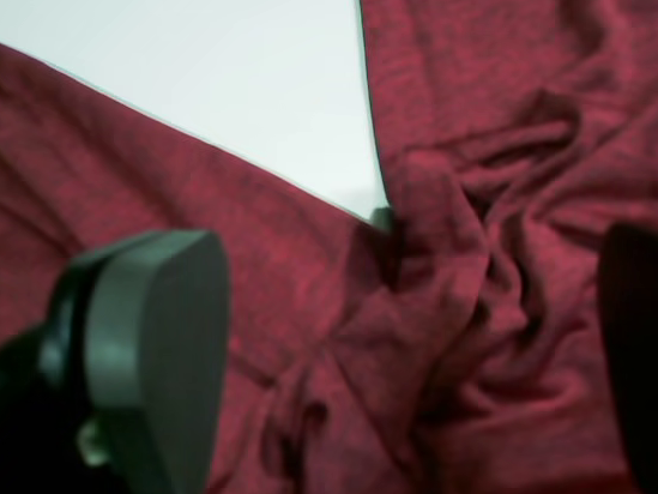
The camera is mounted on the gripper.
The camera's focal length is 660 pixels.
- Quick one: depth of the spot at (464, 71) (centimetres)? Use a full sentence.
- Seen from the camera, the spot at (464, 71) lies at a depth of 20.8 cm.
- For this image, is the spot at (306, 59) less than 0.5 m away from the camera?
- Yes
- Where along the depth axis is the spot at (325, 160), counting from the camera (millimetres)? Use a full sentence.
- Looking through the camera, the spot at (325, 160) is about 211 mm away.
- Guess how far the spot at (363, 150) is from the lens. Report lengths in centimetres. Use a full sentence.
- From the viewpoint of this photo, the spot at (363, 150) is 20.7 cm away.
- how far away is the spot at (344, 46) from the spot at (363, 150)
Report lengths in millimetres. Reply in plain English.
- Straight-line distance, the spot at (363, 150) to the spot at (344, 46): 33 mm.
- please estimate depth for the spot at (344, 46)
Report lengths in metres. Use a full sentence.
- The spot at (344, 46) lies at roughly 0.210 m from the camera.
